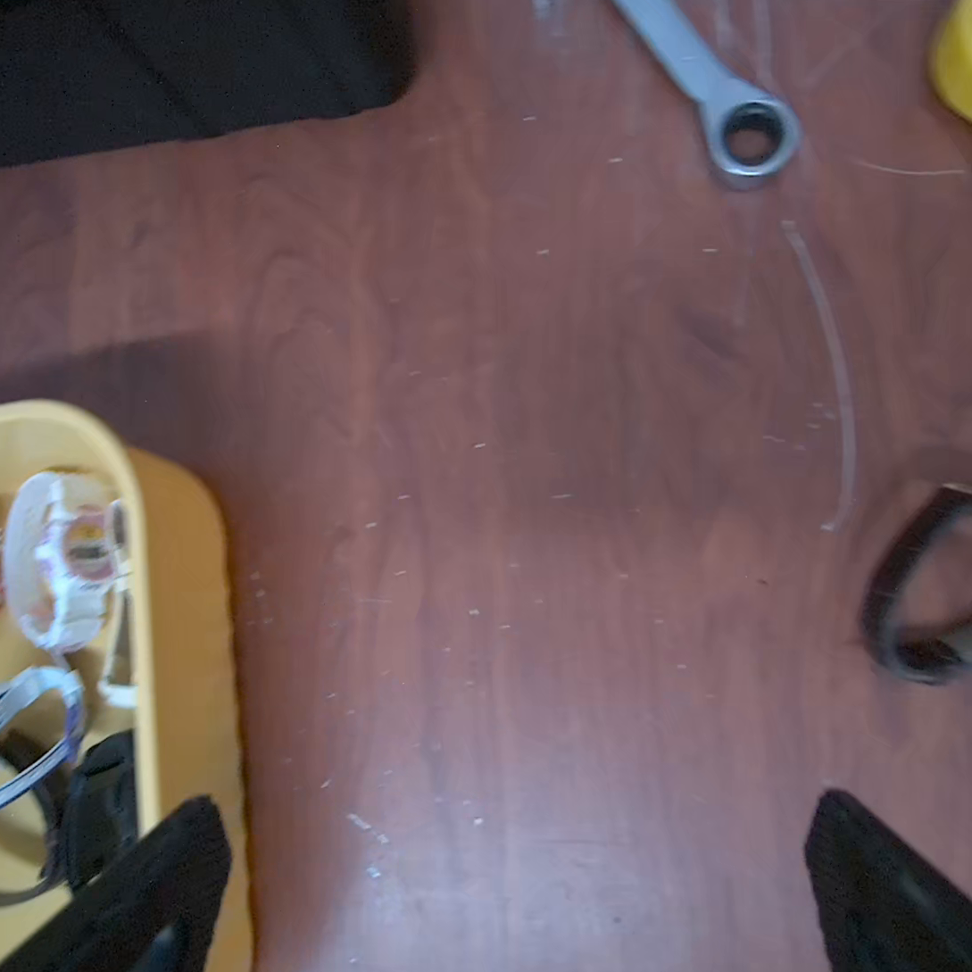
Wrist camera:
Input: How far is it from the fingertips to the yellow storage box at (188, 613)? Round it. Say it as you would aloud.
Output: Seventeen centimetres
